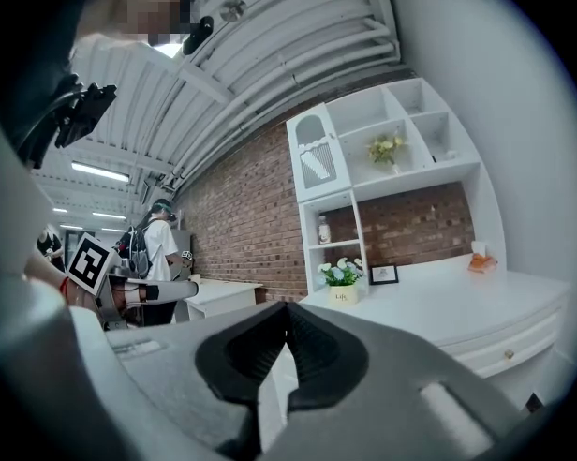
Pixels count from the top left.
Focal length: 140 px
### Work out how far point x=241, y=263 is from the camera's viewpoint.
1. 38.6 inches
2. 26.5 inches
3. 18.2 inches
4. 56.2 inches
4

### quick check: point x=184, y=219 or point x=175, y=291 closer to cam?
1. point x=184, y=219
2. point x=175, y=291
2

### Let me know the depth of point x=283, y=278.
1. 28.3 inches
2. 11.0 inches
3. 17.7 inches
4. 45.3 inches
4

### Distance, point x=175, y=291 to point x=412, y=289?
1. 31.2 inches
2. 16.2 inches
1

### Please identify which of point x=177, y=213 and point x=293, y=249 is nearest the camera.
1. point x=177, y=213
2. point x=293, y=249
2

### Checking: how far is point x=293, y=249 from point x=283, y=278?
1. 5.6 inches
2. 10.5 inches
2

